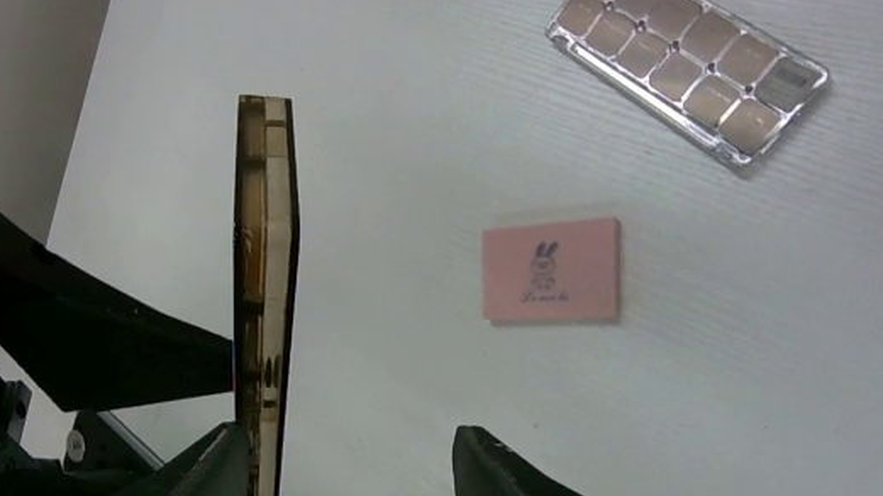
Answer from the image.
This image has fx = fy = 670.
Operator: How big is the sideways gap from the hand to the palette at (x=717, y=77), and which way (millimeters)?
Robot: 173 mm right
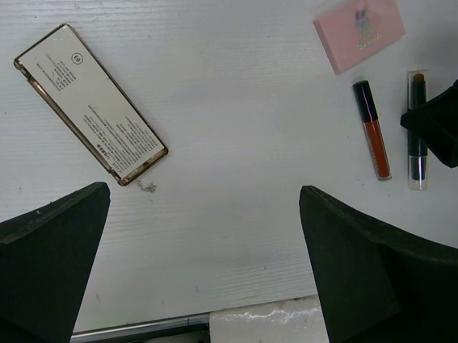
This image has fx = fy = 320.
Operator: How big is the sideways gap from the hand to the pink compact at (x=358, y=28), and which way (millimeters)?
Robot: 133 mm right
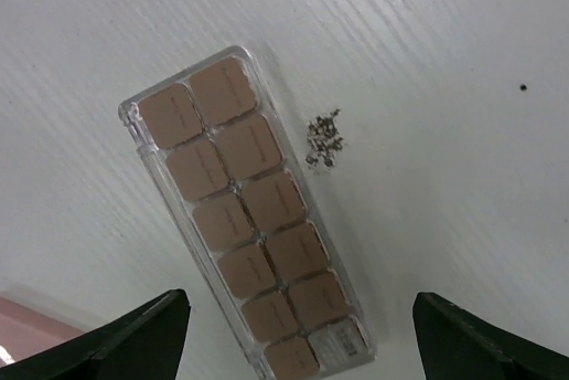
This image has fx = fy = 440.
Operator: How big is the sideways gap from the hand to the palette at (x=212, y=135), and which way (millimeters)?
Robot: 31 mm left
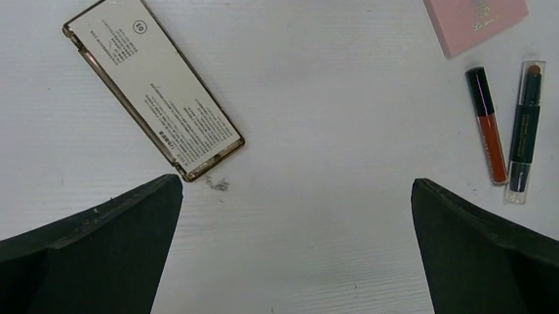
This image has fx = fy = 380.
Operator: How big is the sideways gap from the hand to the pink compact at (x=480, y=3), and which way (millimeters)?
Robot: 135 mm right
